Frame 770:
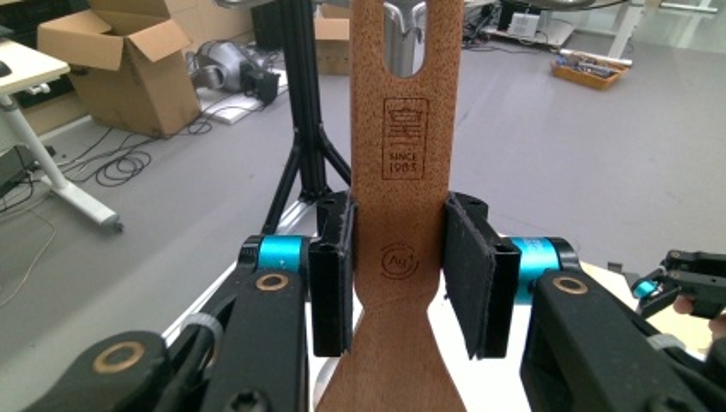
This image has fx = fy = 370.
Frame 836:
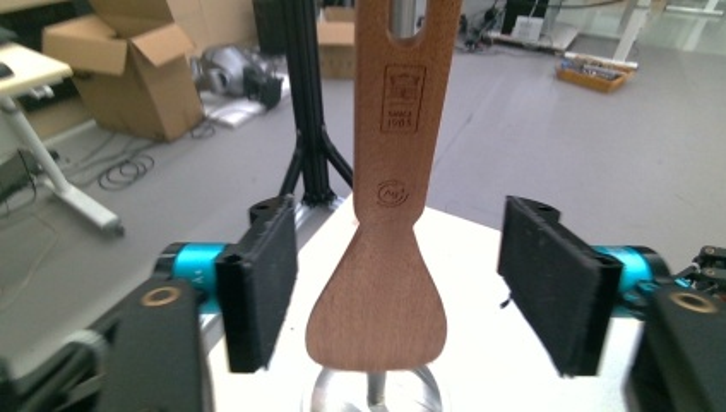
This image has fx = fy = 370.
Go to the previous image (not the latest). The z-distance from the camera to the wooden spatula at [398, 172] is 9 centimeters.
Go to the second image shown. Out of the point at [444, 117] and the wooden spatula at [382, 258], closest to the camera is the wooden spatula at [382, 258].
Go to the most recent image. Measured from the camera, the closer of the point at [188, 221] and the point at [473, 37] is the point at [188, 221].
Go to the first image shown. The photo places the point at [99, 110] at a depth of 201 centimeters.
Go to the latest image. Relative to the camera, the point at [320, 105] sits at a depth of 133 centimeters.
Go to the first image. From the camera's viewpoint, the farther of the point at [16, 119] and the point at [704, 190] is the point at [704, 190].
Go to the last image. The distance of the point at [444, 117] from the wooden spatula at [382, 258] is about 214 centimeters.
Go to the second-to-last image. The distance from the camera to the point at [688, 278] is 29 centimeters.
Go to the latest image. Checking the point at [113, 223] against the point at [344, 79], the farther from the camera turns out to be the point at [344, 79].
